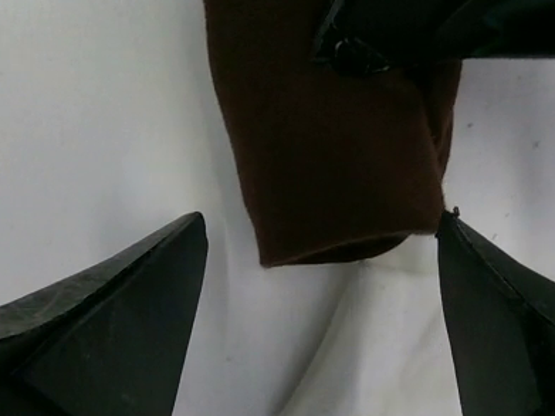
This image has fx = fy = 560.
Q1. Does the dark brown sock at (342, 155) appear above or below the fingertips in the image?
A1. The dark brown sock at (342, 155) appears above the fingertips in the image.

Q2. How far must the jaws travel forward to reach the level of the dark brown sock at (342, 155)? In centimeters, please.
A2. The dark brown sock at (342, 155): 1.8 cm.

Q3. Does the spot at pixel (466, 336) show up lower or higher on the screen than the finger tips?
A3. The spot at pixel (466, 336) is lower in the photo.

